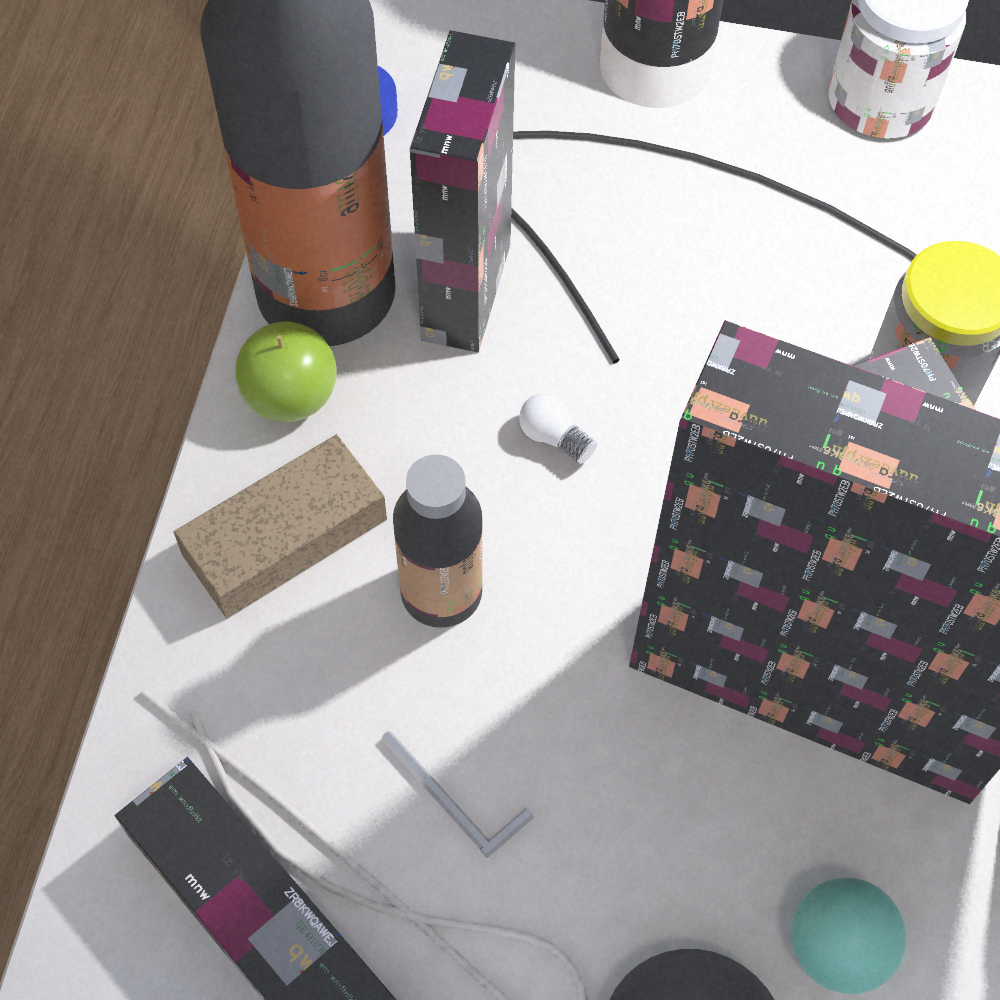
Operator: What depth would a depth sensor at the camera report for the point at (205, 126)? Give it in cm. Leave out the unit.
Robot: 206.1
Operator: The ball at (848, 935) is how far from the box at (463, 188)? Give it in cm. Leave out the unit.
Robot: 42.9
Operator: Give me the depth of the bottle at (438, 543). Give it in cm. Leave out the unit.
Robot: 85.8
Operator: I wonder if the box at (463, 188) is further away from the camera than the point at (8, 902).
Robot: no
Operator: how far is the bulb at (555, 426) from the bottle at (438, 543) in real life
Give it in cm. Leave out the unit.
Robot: 15.2
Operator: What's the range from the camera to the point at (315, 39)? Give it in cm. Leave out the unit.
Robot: 81.6
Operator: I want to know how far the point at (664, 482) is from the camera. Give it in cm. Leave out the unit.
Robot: 99.0
